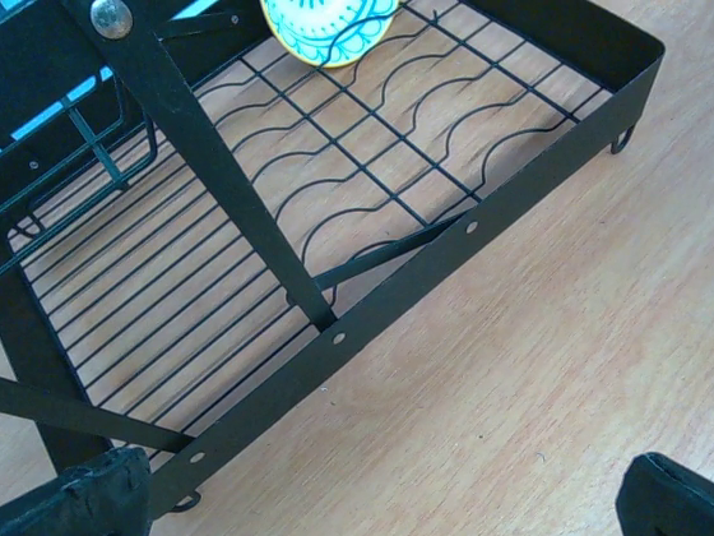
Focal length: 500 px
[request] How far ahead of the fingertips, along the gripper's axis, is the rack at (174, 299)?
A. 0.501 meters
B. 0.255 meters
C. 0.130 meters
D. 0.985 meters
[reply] B.
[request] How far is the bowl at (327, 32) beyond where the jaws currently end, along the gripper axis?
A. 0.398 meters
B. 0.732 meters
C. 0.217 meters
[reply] A.
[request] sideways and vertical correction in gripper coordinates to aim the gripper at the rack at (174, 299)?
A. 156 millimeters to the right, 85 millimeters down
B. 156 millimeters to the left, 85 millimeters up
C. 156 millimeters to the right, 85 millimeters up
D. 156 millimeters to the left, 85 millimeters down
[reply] D.
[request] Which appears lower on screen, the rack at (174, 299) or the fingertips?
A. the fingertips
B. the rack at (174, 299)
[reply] A.
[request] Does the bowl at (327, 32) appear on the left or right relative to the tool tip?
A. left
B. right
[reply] A.
